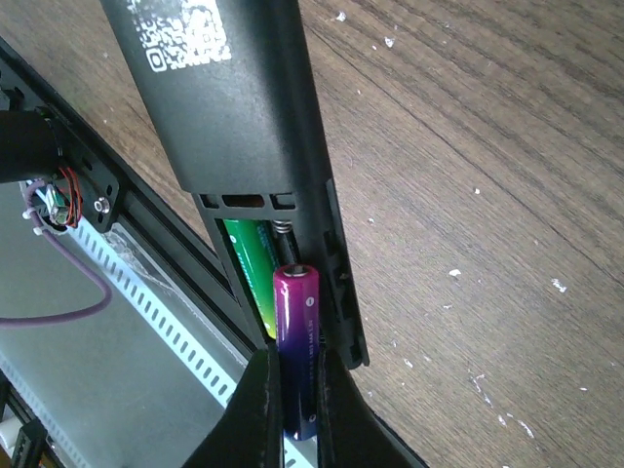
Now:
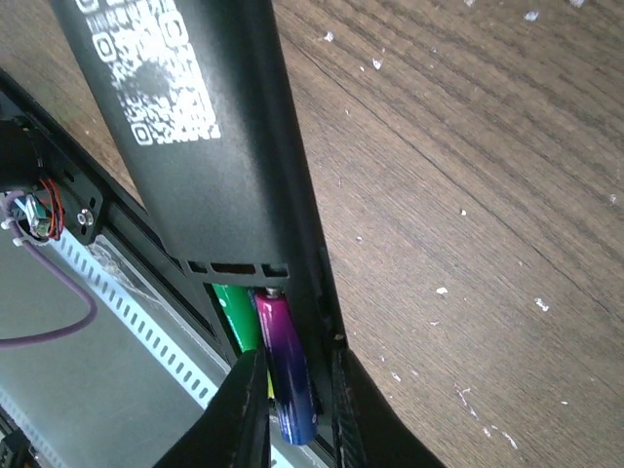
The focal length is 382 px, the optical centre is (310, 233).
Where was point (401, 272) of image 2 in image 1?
[413, 254]
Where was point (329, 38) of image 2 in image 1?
[341, 18]
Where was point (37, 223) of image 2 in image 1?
[56, 211]
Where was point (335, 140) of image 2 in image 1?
[347, 121]
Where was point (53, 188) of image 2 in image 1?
[71, 176]
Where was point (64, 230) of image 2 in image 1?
[82, 218]
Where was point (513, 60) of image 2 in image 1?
[528, 32]
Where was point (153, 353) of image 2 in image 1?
[166, 341]
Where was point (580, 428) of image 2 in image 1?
[600, 416]
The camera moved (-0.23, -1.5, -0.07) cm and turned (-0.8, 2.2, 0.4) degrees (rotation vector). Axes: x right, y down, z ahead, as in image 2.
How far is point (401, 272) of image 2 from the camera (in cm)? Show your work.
Match in image 1: (413, 254)
Lens distortion: small
Without the rotation = (413, 254) rotated by (0.8, -2.2, -0.4) degrees = (397, 248)
Disparity in y = 248 − 272 = -24 px
Pixels from centre = 248 − 233 = 15 px
Depth = (focal length × move down − pixels from centre × move ahead) ÷ disparity = (382 × (-1.5) − 15 × (-0.07)) ÷ (-24) = (-573 − (-1.05)) ÷ (-24) = -571.95 ÷ (-24) = 23.8 cm
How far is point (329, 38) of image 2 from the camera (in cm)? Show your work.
Match in image 1: (341, 18)
Lens distortion: small
Without the rotation = (341, 18) rotated by (0.8, -2.2, -0.4) degrees = (325, 11)
Disparity in y = 11 − 38 = -27 px
Pixels from centre = 11 − 233 = -222 px
Depth = (focal length × move down − pixels from centre × move ahead) ÷ disparity = (382 × (-1.5) − (-222) × (-0.07)) ÷ (-27) = (-573 − 15.54) ÷ (-27) = -588.54 ÷ (-27) = 21.8 cm
